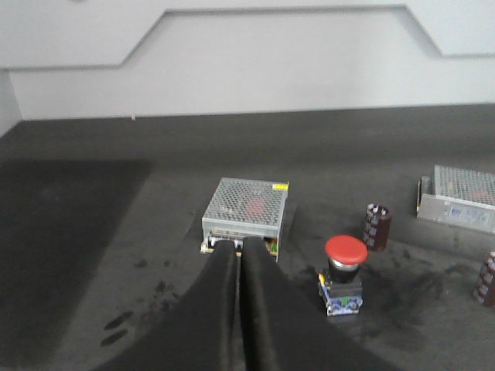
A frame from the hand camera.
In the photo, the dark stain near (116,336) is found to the left of the gripper.
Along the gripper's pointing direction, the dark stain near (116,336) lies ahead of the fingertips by 18.7cm.
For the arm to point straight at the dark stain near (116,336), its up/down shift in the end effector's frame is 21.8cm down.
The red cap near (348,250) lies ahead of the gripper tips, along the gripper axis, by 20.6cm.
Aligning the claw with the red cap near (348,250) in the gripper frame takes 10.7cm to the right and 13.5cm down.
